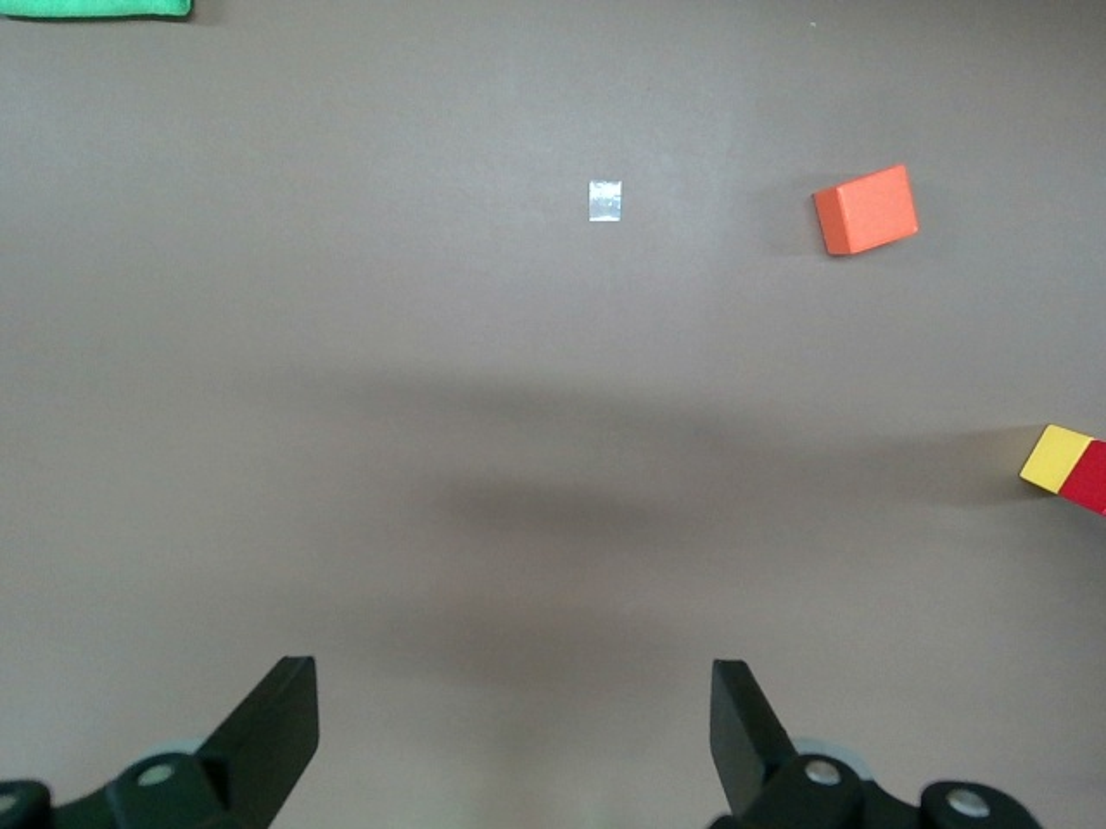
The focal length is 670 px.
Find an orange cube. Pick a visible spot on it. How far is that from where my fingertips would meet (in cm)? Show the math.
Where the fingertips would meet: pixel (516, 675), depth ≈ 16.4 cm
Orange cube: pixel (866, 215), depth ≈ 47.5 cm
Forward = object depth - fingertip depth = 47.5 - 16.4 = 31.1 cm
Right of the fingertips ≈ 23.0 cm
Down from the fingertips ≈ -21.0 cm
Total distance = √(forward² + right² + down²) = √(31.1² + 23.0² + (-21.0)²) = 44.0 cm
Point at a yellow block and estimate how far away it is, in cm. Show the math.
Position in the image: (1061, 448)
Edge pixels: (1038, 485), (1070, 430)
Size in the image = √((1070 - 1038)² + (485 - 430)²) = 64 px
True size ≈ 5.0 cm
Depth = focal length · true size / size in the image = 670 · 5.0 / 64 = 52.3 cm
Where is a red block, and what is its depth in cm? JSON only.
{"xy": [1077, 487], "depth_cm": 50.5}
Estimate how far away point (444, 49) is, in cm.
50.0
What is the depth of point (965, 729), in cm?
62.3
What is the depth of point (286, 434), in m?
0.57
